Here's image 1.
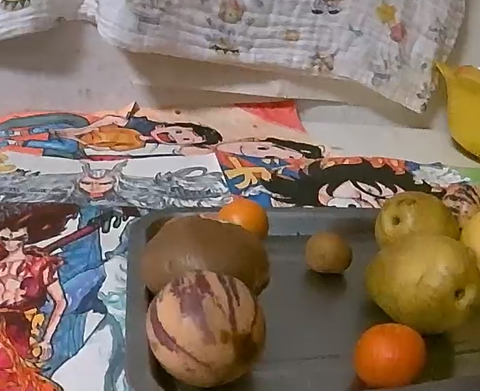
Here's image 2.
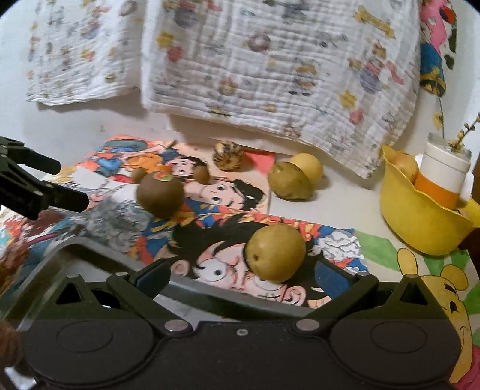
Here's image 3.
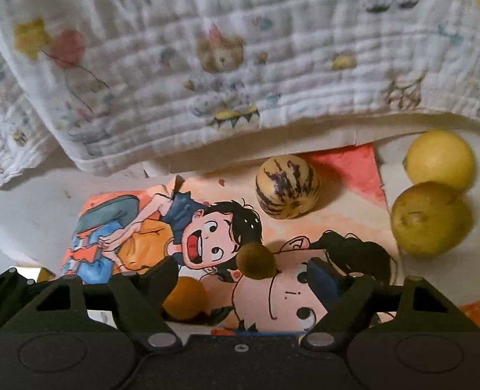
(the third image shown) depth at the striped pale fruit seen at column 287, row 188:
19.7 cm.
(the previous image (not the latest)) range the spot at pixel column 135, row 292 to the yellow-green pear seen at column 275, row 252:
13.4 cm.
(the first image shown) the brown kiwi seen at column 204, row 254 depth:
24.3 cm.
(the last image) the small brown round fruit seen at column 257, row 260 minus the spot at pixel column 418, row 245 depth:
4.9 cm.
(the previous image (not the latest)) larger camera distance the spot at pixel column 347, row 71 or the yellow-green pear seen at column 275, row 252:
The spot at pixel column 347, row 71.
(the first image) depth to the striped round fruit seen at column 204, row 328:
19.1 cm.
